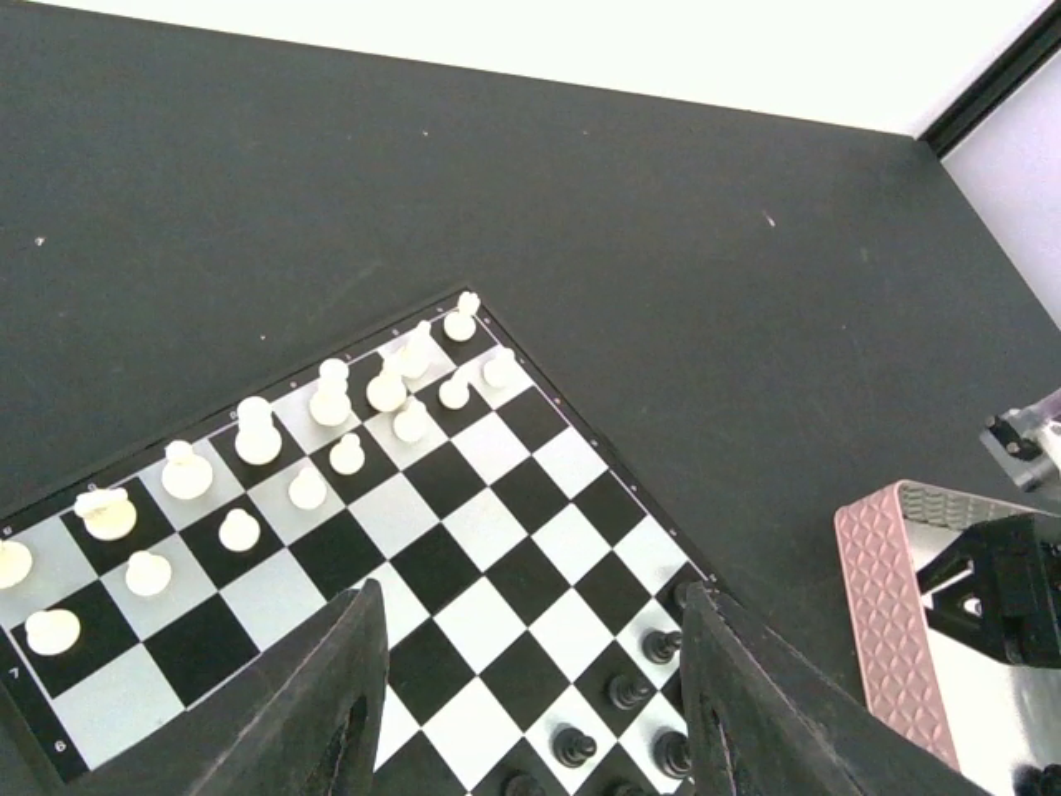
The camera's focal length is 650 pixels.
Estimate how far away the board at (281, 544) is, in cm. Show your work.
Actual size ≈ 30.1 cm
Opposite edges: (25, 544), (688, 544)
Apparent size = 688 - 25 = 663 px
Depth = focal length · actual size / apparent size = 650 · 30.1 / 663 = 29.5 cm
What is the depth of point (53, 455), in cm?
28.5
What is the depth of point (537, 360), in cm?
39.8
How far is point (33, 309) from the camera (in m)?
0.314
